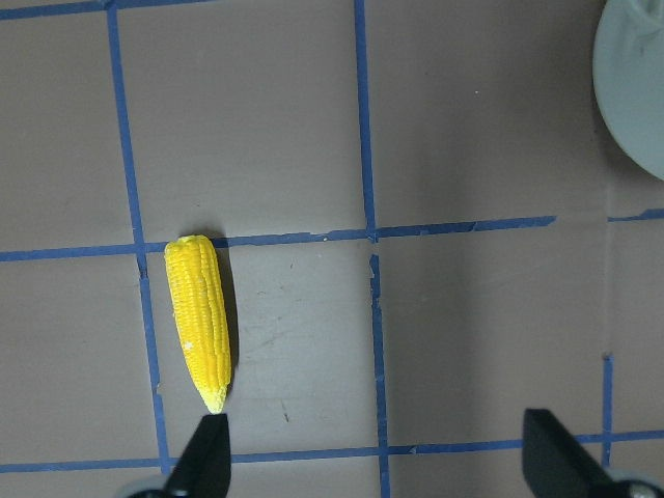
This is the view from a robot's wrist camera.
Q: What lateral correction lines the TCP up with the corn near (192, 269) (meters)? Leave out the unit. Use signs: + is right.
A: -0.152
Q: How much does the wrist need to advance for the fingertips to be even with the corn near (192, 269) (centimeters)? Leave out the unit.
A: 30.5
